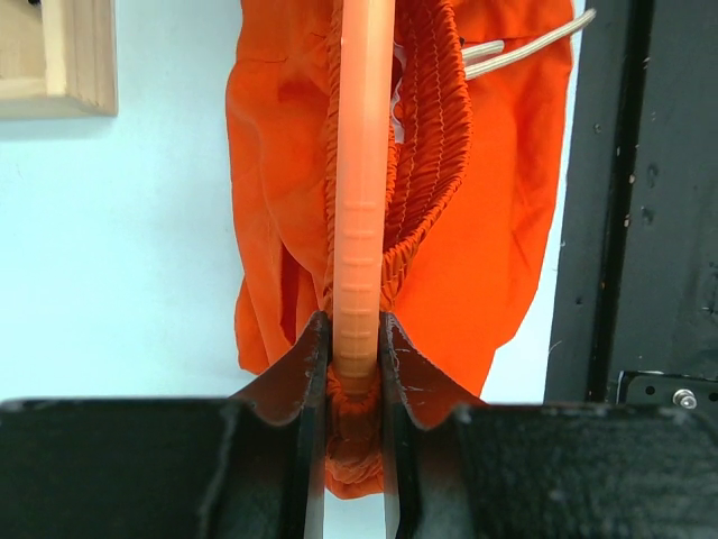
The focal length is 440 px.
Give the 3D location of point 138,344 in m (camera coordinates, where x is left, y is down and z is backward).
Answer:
(0.185, 0.059, -0.360)

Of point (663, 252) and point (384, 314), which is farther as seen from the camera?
point (663, 252)

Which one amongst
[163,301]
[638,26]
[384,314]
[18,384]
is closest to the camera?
[384,314]

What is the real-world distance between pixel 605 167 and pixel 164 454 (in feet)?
1.143

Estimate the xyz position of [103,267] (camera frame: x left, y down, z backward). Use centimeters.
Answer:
(21.4, -0.4, -35.9)

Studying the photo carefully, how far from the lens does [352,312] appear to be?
4.45 inches

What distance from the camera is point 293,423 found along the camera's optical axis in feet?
0.197

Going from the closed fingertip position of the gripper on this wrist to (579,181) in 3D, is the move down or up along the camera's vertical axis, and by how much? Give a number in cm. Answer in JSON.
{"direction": "up", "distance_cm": 8.3}

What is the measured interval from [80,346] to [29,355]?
51 millimetres

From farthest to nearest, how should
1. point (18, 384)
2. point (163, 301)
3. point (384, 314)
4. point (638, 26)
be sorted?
point (18, 384) > point (163, 301) > point (638, 26) > point (384, 314)

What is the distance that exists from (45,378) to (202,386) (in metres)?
0.146

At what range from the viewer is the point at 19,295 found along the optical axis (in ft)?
1.222

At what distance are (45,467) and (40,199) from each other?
0.419 m

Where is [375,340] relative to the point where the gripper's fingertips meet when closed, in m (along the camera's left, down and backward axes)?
(-0.005, 0.000, 0.032)

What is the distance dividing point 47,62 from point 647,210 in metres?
0.421

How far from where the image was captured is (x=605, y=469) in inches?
1.22

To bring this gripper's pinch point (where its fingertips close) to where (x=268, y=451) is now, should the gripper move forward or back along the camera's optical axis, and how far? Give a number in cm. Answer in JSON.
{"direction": "back", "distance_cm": 10.2}

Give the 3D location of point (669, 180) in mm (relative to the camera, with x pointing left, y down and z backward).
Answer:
(-207, -63, -293)

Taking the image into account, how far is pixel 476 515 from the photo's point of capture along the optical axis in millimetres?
34

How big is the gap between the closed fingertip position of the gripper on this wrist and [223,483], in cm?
11.3

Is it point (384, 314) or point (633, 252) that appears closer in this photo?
point (384, 314)

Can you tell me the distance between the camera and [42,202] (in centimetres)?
36.2

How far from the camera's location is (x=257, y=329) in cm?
31.6

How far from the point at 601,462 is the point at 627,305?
0.320 m

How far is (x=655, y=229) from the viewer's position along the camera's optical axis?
297 millimetres

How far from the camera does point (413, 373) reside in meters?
0.093
